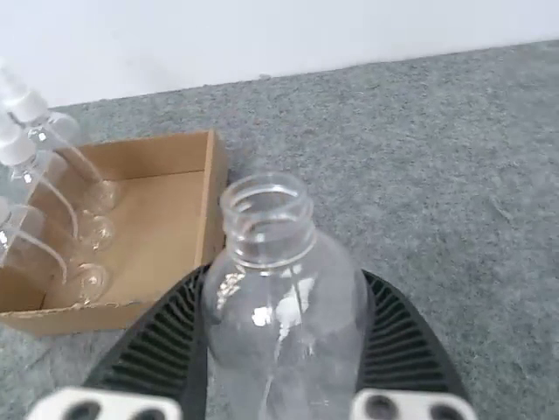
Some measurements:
> Roughly how far is the spot at pixel (524, 14) from the spot at pixel (336, 24) in the actual scene?
Approximately 20.6 centimeters.
> Guess how far the spot at pixel (484, 252) is from the lens.
Approximately 32.0 centimeters.
> Please compute the straight-line distance between the spot at pixel (459, 184) and the spot at pixel (287, 100).
Approximately 22.0 centimeters.
> Next, the distance between the spot at pixel (43, 139) and the spot at pixel (130, 220).
Approximately 11.1 centimeters.
> camera to the spot at pixel (287, 100) distance pls
Approximately 47.1 centimeters.
> what is distance of the spot at pixel (459, 184) to the camera
Approximately 36.6 centimeters.
> Please verify whether the lens is less than 12 centimeters from the spot at pixel (43, 139). (Y/N)
N.
